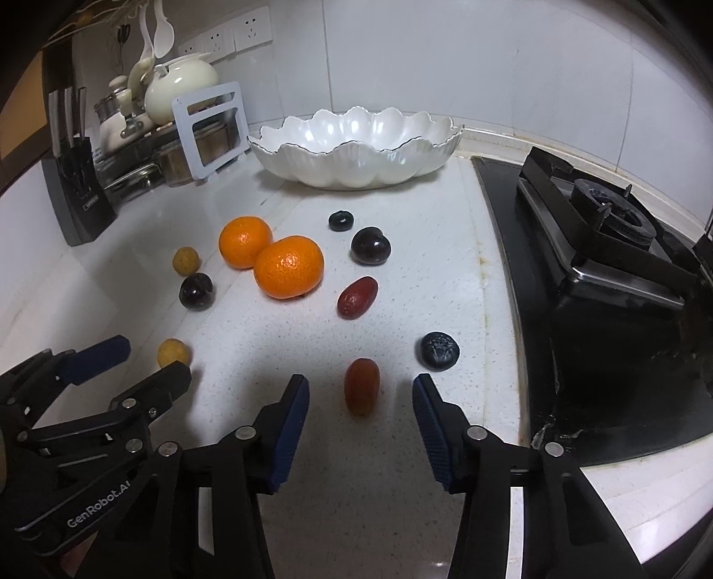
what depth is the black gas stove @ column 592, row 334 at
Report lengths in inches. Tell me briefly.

Depth: 5.6 inches.

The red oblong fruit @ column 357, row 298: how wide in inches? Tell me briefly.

Maybe 0.7 inches.

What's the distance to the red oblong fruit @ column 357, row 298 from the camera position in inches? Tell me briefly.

Somewhere near 6.4 inches.

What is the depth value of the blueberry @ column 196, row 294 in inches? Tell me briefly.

Looks like 6.7 inches.

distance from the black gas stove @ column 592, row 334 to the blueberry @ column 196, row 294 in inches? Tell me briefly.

Estimated: 11.1 inches.

